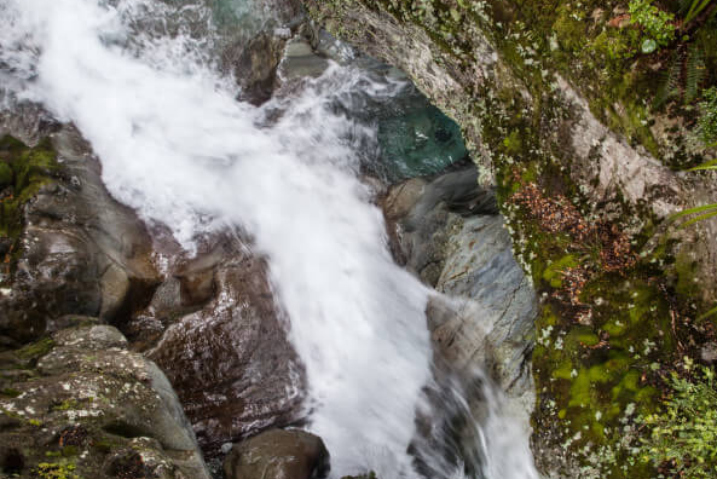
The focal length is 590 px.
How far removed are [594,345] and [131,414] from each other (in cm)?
429

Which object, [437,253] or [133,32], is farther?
[133,32]

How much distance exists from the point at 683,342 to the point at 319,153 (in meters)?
6.38

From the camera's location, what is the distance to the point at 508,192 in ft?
18.3

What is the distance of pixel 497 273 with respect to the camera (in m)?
6.97

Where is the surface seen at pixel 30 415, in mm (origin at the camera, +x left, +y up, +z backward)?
(2846, -1526, -5196)

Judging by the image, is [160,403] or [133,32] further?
[133,32]

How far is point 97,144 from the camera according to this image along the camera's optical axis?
31.8 feet

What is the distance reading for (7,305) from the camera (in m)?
7.67

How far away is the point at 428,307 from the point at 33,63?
7782 millimetres

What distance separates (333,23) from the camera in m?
7.66

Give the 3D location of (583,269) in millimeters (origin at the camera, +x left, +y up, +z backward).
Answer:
(-1903, -247, -4951)

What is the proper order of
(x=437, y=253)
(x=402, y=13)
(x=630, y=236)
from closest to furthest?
(x=630, y=236) → (x=402, y=13) → (x=437, y=253)

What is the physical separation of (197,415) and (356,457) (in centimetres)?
225

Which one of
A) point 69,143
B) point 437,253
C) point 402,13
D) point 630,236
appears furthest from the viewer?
point 69,143

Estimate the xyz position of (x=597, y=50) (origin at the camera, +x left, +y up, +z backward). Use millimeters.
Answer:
(-1817, 1436, -4414)

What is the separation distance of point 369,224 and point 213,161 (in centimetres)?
283

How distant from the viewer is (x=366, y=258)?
890cm

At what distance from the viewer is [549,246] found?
5198mm

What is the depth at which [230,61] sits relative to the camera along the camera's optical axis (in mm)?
10161

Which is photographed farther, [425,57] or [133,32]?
[133,32]

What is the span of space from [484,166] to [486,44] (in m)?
1.31

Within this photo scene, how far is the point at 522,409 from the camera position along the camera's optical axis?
19.9 ft
